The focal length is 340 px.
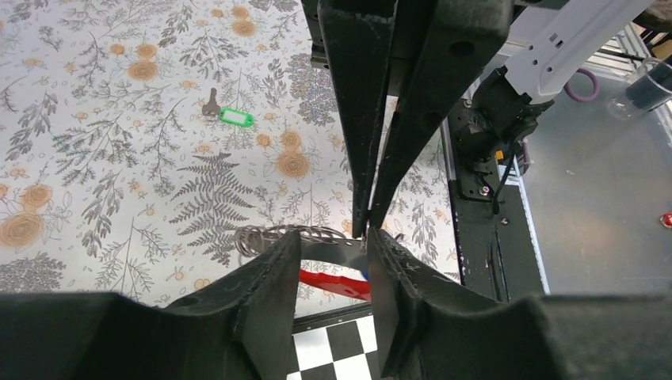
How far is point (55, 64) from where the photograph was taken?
472 mm

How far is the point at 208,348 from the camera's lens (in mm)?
51

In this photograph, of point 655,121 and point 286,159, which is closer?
point 286,159

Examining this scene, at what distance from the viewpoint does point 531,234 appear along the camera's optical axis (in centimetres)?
50.6

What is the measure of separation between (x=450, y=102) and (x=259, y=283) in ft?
0.28

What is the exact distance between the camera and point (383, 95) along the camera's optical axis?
12.1 cm

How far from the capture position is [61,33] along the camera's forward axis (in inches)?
19.59

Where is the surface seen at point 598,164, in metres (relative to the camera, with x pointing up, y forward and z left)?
(0.053, 0.610, -0.472)

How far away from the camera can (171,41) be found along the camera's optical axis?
1.756 ft

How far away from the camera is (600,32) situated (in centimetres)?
33.9

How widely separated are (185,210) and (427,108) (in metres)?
0.37

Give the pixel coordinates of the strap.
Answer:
[333, 250]

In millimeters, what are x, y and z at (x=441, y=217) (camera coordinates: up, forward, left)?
(-34, 491, -150)

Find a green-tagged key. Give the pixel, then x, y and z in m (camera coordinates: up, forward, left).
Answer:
(234, 117), at (0.110, 0.494, 0.149)

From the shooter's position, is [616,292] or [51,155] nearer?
[51,155]

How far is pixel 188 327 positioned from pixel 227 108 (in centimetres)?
49.6

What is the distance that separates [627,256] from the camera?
0.53m

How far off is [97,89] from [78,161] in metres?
0.12

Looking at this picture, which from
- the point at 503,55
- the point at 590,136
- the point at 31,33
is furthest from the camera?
the point at 503,55
